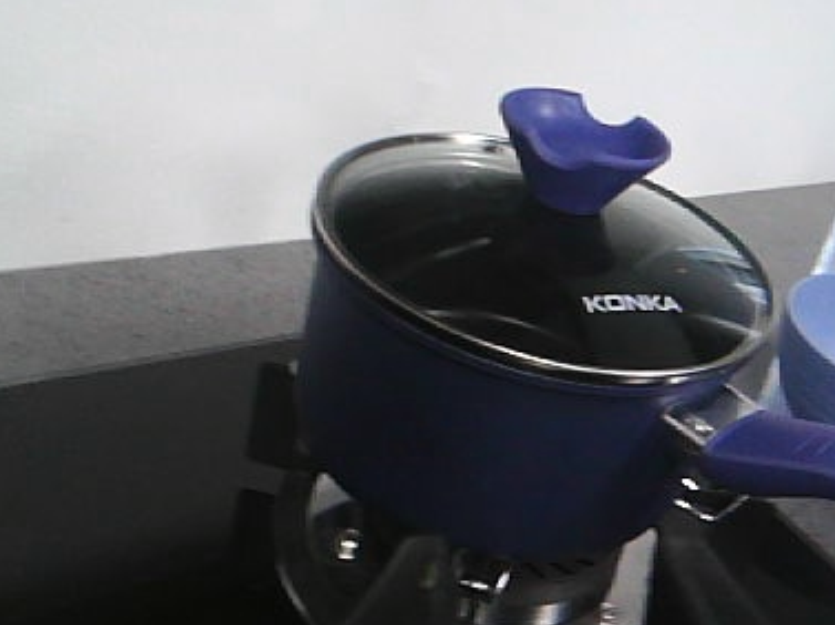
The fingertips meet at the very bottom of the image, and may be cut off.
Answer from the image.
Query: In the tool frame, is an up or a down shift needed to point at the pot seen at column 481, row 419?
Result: down
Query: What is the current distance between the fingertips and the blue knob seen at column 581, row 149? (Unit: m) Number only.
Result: 0.260
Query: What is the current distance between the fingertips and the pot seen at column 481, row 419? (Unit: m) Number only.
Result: 0.211
